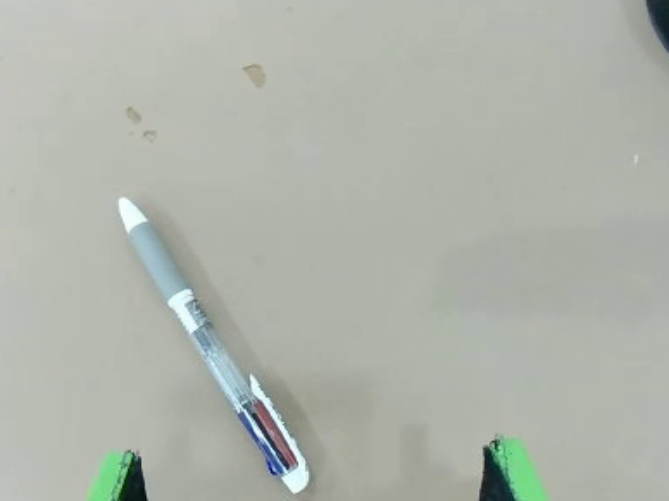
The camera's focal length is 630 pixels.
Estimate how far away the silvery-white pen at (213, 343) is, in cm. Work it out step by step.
Real size: about 13.9 cm
Edges: (125, 199), (303, 490)
Size in pixels = sqrt((303 - 125)^2 + (490 - 199)^2) = 341 px
Distance from the camera = focal length * real size / size in pixels = 630 * 13.9 / 341 = 25.7 cm
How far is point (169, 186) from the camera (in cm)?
26.2
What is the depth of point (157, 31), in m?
0.273
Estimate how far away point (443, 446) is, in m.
0.234
